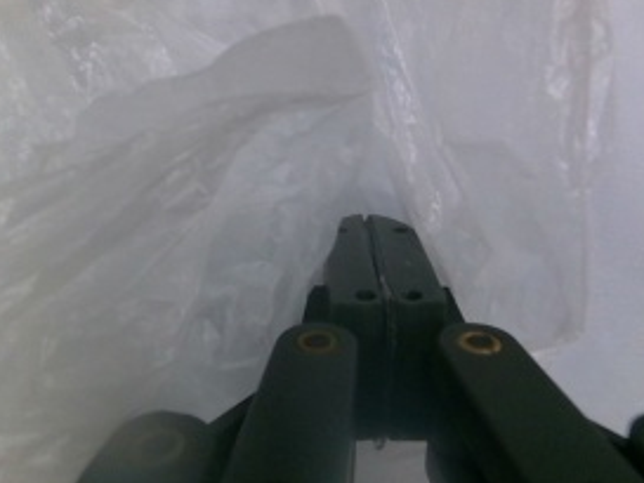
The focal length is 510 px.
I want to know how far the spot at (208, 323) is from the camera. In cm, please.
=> The depth is 10.0 cm.
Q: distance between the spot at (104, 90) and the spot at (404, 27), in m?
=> I'd say 0.060 m.
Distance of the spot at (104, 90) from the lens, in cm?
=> I'd estimate 9.2 cm.
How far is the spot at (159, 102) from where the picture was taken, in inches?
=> Roughly 3.7 in.
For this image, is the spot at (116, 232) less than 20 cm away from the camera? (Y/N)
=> Y.
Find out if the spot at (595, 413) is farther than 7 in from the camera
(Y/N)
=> N.
